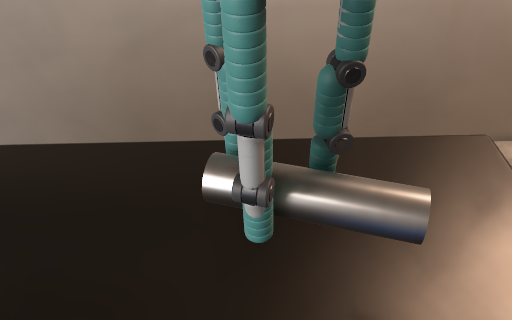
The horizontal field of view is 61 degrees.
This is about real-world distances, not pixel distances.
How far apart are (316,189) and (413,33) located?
50.74 inches

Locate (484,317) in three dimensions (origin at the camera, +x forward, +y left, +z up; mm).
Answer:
(297, -157, -108)

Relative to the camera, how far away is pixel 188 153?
17.67 inches

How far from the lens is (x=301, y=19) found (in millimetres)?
1330

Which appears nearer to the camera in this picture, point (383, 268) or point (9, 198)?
point (383, 268)

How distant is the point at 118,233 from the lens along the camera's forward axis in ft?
1.201

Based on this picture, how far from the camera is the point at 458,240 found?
0.349 m

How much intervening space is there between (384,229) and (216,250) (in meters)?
0.165

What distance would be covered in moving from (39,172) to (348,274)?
1.031 ft

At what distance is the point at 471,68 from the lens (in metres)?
1.432

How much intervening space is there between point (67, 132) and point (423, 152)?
1457mm

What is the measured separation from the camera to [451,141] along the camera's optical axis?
1.481 ft

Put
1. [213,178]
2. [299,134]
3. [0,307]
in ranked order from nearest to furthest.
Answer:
[213,178], [0,307], [299,134]

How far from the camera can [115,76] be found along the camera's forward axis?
145.6 centimetres

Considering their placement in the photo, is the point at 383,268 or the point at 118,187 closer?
the point at 383,268

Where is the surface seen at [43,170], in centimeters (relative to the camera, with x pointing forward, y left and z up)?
(43.4, 21.4, -1.1)

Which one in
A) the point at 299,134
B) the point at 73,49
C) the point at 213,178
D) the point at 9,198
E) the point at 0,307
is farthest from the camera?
the point at 299,134

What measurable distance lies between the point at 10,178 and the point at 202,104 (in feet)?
3.675

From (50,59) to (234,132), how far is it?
4.725ft

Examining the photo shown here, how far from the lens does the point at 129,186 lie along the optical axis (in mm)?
412

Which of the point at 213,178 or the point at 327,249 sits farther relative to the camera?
the point at 327,249

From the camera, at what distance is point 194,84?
4.836 feet

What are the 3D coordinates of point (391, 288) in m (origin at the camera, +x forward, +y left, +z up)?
(0.317, -0.099, -0.094)
